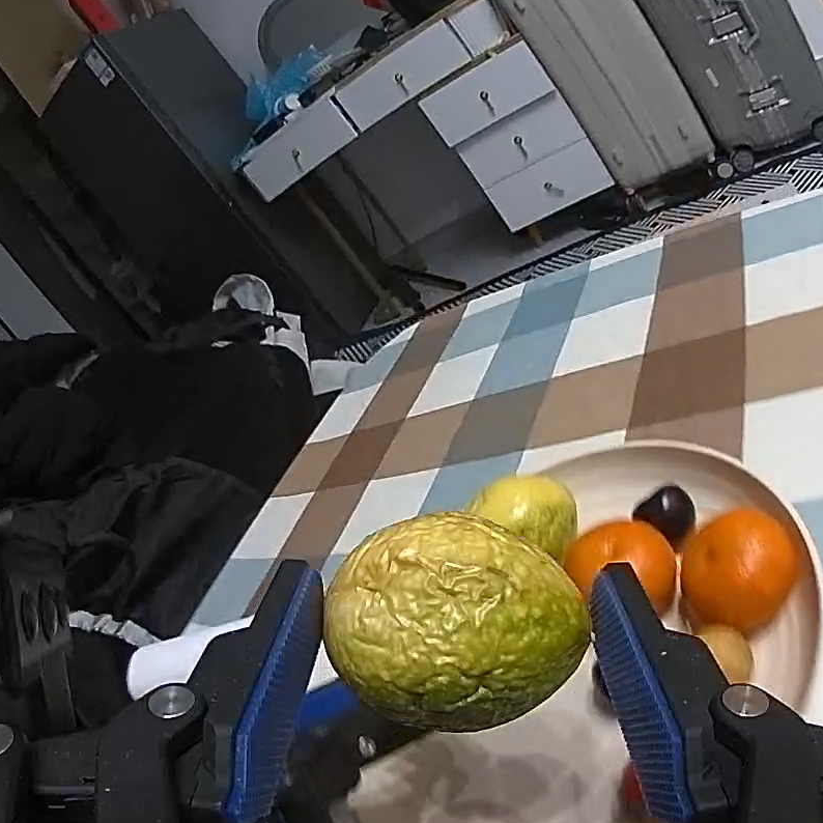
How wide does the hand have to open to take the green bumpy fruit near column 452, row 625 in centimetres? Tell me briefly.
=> roughly 4.5 centimeters
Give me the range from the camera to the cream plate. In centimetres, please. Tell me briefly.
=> Maybe 20.4 centimeters.
